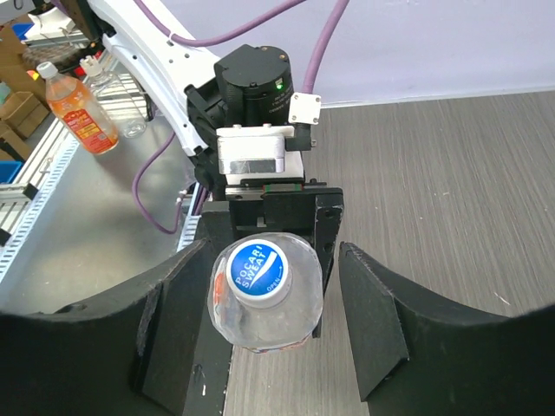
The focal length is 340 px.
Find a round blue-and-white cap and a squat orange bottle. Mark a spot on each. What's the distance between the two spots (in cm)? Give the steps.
Round blue-and-white cap: pixel (258, 279), depth ≈ 15.3 cm
Squat orange bottle: pixel (72, 103), depth ≈ 66.9 cm
Gap in the image plane ≈ 46.7 cm
Depth gap = 66.9 − 15.3 = 51.6 cm
Total distance = √(gap in the image plane² + depth gap²) = √(46.7² + 51.6²) = 69.6 cm
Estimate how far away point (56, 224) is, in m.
0.68
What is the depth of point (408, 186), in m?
0.59
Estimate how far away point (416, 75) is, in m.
0.74
